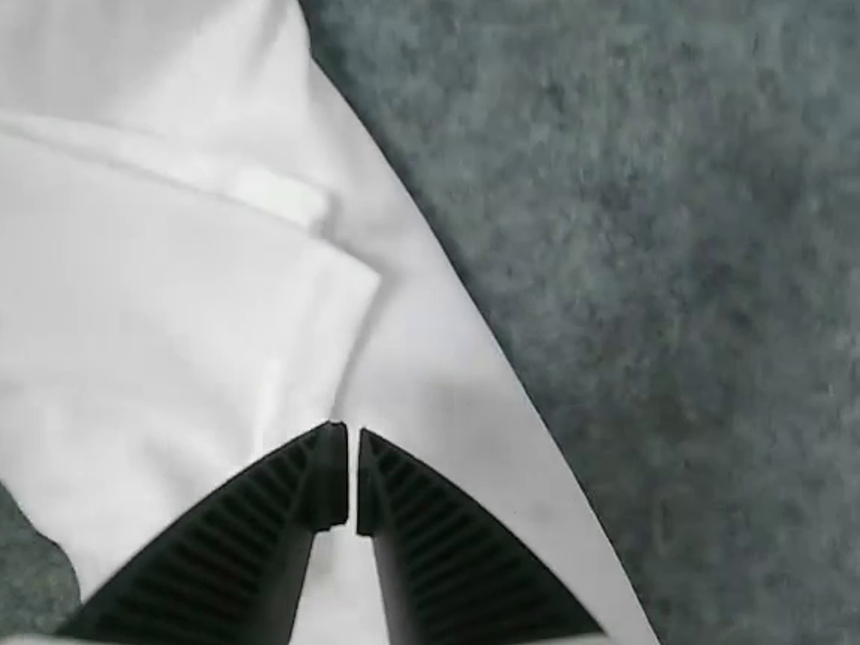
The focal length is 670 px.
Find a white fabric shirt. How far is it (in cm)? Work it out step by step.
Pixel: (170, 263)
Endpoints: (15, 497), (439, 250)
Size in the image = sqrt((439 - 15)^2 + (497 - 250)^2) = 491 px
Actual size ≈ 12.6 cm
Depth = focal length * actual size / size in the image = 670 * 12.6 / 491 = 17.2 cm
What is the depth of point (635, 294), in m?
0.178
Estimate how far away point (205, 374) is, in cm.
17.1
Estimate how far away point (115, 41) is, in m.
0.150
